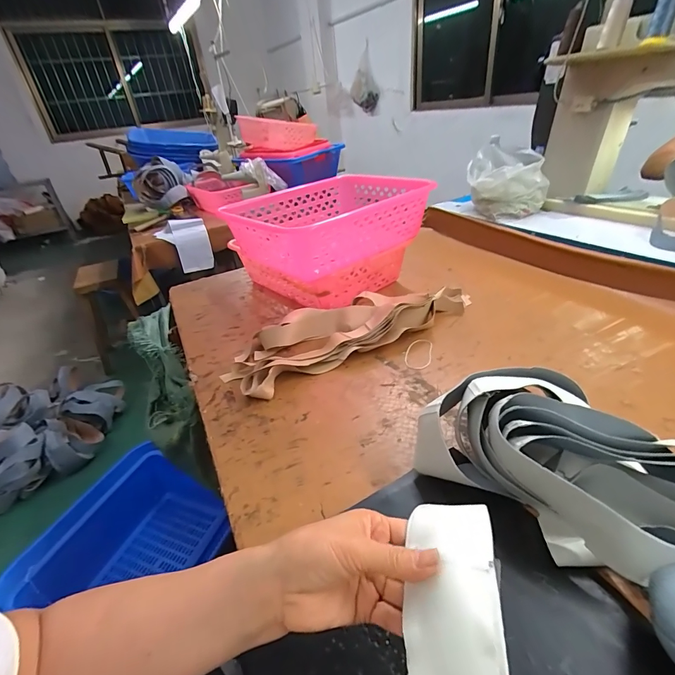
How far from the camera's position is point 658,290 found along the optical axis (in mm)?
753

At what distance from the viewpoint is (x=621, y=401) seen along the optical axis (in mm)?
535

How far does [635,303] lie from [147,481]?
1470mm

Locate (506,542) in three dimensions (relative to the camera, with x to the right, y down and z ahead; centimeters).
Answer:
(16.7, 20.3, 36.1)

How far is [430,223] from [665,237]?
639 mm

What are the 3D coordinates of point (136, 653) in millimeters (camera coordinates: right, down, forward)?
(-143, 225, 260)

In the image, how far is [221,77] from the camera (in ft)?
7.030

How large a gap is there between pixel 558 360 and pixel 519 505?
1.055ft

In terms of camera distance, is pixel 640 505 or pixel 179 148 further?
pixel 179 148

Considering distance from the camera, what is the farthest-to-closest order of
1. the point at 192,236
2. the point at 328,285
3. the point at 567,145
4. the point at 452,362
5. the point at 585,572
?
1. the point at 192,236
2. the point at 567,145
3. the point at 328,285
4. the point at 452,362
5. the point at 585,572

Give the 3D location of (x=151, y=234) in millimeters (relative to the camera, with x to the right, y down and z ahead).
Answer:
(-744, -411, 1459)

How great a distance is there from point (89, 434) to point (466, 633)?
1643 mm

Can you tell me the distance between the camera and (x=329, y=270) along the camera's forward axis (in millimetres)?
725

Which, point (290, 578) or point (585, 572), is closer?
point (290, 578)

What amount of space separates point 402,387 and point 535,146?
942 millimetres

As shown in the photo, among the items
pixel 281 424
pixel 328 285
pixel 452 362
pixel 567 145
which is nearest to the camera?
pixel 281 424

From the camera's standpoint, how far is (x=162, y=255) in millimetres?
1424

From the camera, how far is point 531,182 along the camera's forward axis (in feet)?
3.271

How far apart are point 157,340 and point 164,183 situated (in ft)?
3.829

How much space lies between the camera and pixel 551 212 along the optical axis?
1.046 metres

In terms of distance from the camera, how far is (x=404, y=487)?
436 mm

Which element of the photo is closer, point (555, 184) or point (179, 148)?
point (555, 184)

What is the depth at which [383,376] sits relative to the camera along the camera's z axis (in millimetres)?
640
